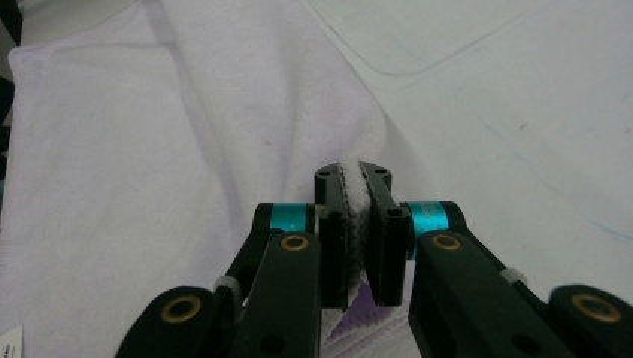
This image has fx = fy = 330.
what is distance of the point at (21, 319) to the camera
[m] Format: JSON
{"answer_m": 0.184}
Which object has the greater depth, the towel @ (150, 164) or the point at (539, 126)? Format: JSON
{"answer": "towel @ (150, 164)"}
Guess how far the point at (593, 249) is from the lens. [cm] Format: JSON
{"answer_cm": 12.6}
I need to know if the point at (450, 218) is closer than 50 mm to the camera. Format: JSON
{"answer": false}
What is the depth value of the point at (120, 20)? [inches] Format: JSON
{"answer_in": 12.4}
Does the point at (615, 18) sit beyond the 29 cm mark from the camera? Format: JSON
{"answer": false}
